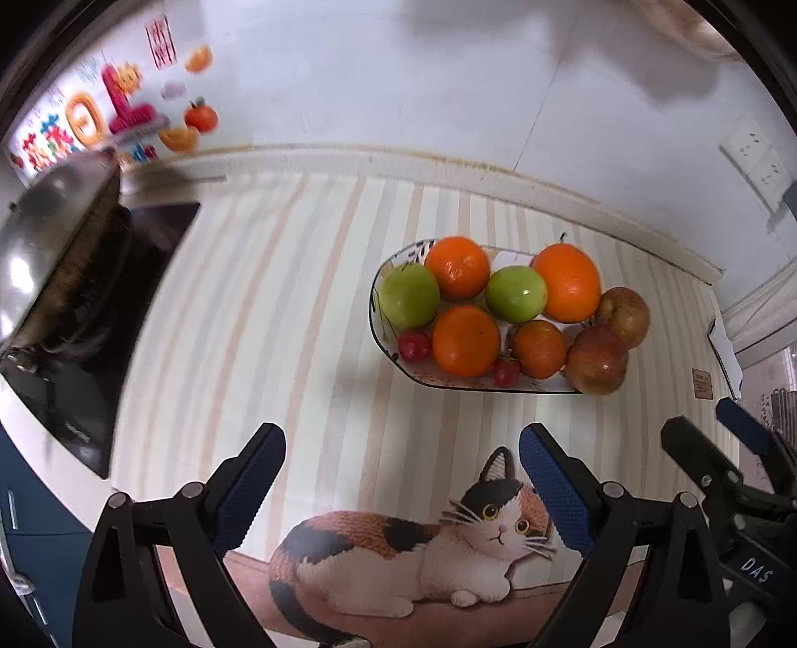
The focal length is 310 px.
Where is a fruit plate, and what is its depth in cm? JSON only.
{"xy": [424, 372], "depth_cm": 26.2}
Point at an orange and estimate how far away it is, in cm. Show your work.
Pixel: (466, 338)
Edges: (466, 304), (466, 377)
Size in the image = 377 - 304 = 73 px
Physical size ≈ 6.1 cm
Distance from the camera = focal length · physical size / size in the image = 310 · 6.1 / 73 = 25.9 cm
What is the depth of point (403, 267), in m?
0.26
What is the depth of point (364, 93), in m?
0.27
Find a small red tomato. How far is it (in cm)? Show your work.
Pixel: (413, 343)
Edges: (398, 347), (431, 345)
Size in the image = √((431 - 398)² + (347 - 345)²) = 33 px
Physical size ≈ 2.8 cm
Distance from the camera = focal length · physical size / size in the image = 310 · 2.8 / 33 = 26.3 cm
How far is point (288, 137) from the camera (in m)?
0.33
